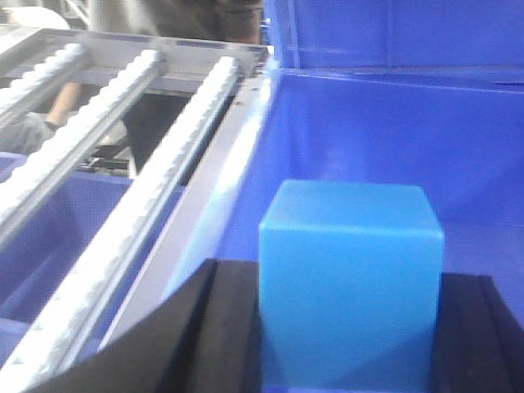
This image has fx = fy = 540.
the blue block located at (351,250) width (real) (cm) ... 3.3
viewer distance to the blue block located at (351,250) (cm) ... 9.8
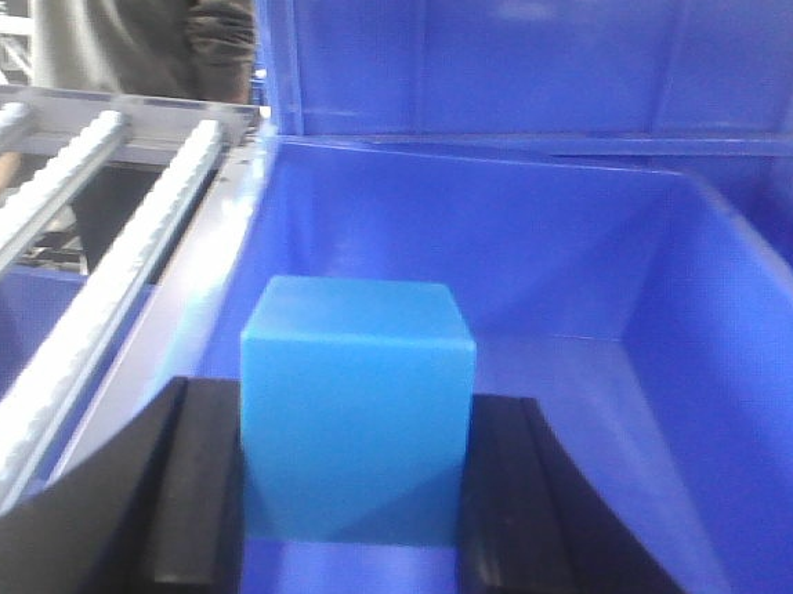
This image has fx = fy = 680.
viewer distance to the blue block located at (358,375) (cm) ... 9.8
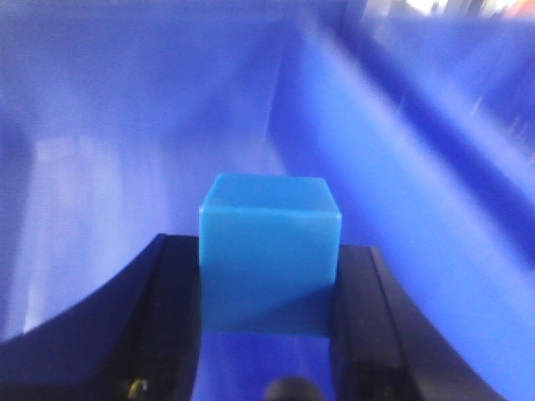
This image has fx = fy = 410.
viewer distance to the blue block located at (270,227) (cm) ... 9.7
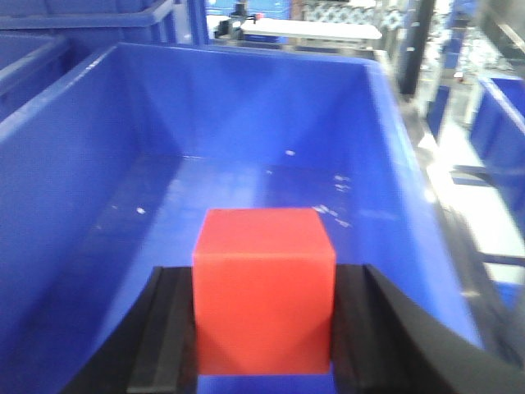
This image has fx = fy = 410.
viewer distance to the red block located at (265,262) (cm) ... 9.7
